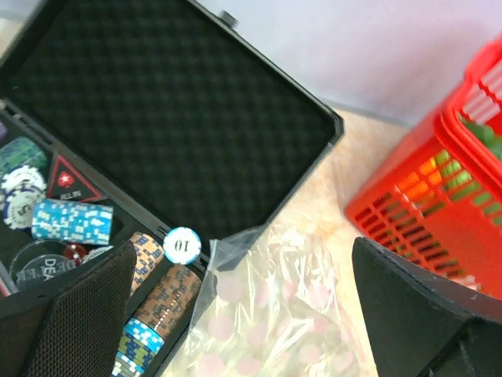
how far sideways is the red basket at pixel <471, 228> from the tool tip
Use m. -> Right by 0.263 meters
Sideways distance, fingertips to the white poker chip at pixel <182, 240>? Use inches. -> Left by 2.7 inches
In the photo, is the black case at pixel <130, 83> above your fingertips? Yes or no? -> Yes
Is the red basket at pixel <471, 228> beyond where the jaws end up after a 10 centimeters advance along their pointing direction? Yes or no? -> Yes
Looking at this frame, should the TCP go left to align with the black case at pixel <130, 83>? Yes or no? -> Yes
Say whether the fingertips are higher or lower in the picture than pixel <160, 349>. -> Higher
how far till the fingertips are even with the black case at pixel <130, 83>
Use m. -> ~0.273 meters
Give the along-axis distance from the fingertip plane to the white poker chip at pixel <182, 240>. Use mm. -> ~135 millimeters
